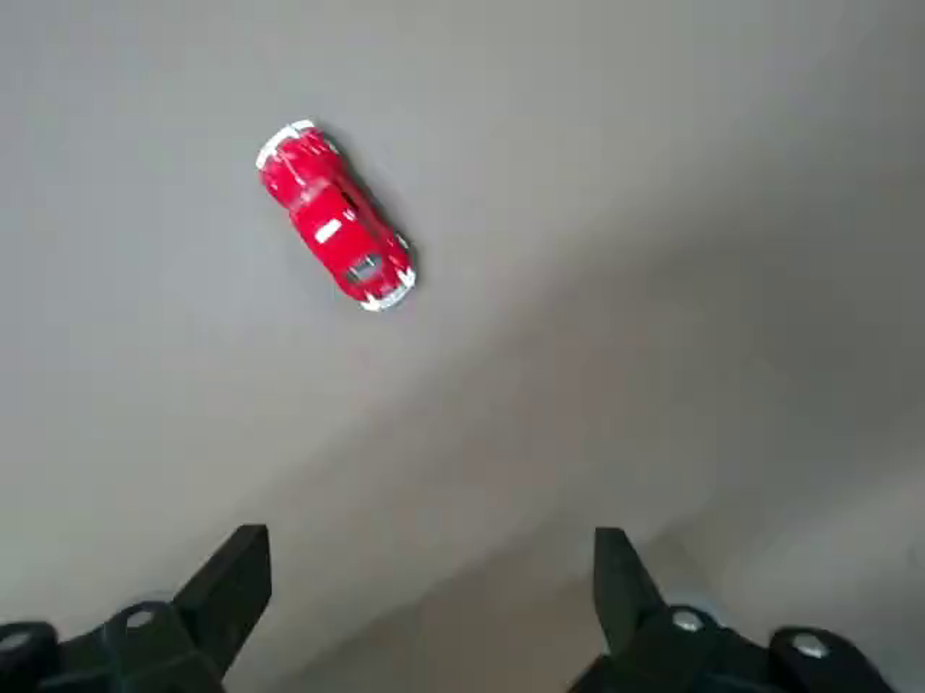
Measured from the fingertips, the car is 21 centimetres away.
